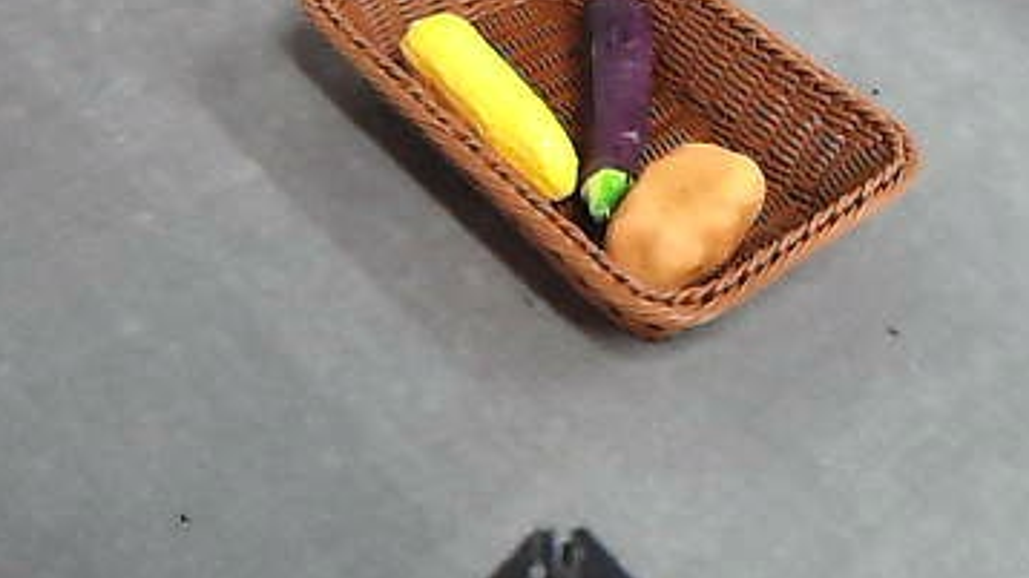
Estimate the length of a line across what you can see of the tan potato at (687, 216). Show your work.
Real size ≈ 5.9 cm
Edges: (636, 180), (736, 252)
Size in the image = √((736 − 636)² + (252 − 180)²) = 123 px
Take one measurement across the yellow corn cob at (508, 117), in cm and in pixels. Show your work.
Real size ≈ 11.9 cm
Edges: (416, 20), (573, 185)
Size in the image = √((573 − 416)² + (185 − 20)²) = 228 px
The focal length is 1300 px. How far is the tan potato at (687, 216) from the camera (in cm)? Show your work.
Depth = focal length × real size ÷ size in the image = 1300 × 5.9 ÷ 123 = 62.4 cm
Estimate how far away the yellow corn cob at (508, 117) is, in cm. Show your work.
Depth = focal length × real size ÷ size in the image = 1300 × 11.9 ÷ 228 = 67.9 cm
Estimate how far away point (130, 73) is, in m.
0.699
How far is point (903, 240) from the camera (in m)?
0.684
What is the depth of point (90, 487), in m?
0.538
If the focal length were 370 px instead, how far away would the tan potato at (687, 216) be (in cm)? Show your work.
Depth = focal length × real size ÷ size in the image = 370 × 5.9 ÷ 123 = 17.7 cm
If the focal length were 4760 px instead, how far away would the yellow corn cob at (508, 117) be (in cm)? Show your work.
Depth = focal length × real size ÷ size in the image = 4760 × 11.9 ÷ 228 = 248.4 cm
